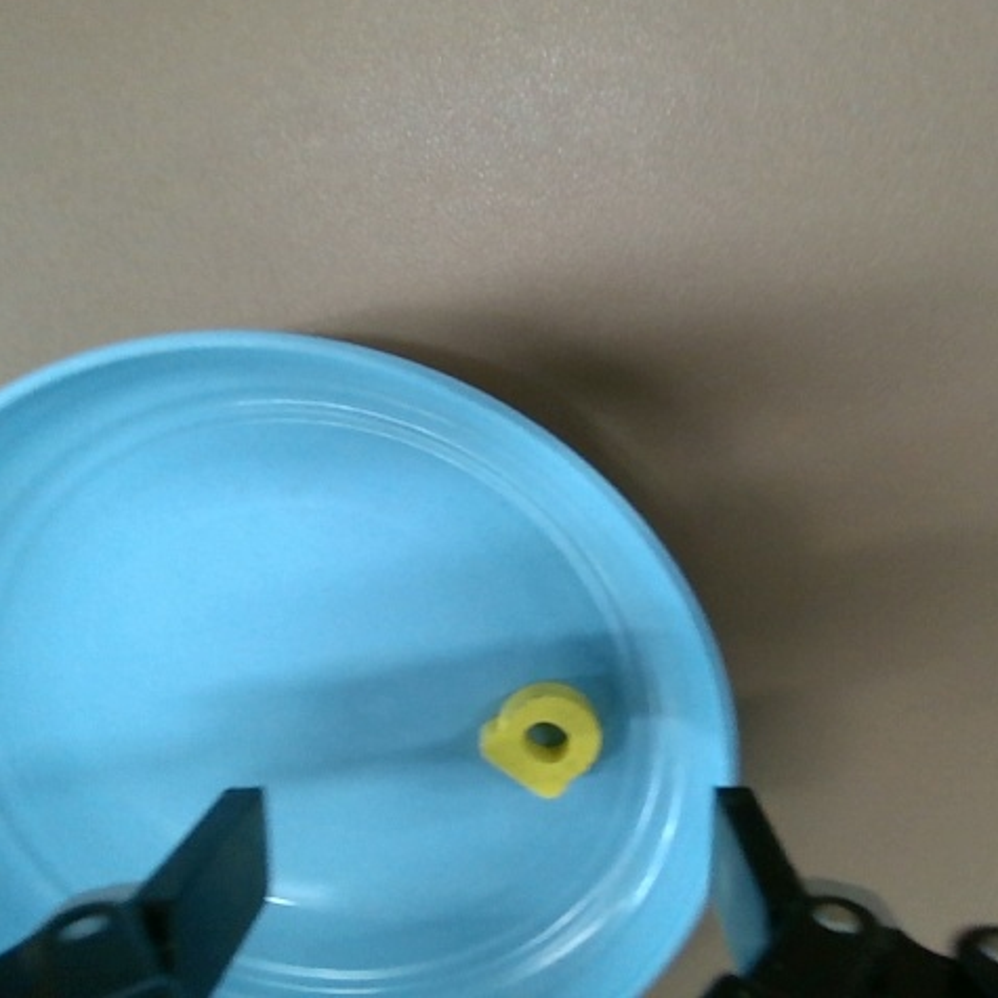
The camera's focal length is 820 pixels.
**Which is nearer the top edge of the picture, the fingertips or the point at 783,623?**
the point at 783,623

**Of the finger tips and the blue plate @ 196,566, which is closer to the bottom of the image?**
the finger tips

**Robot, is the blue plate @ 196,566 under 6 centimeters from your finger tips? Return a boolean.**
false

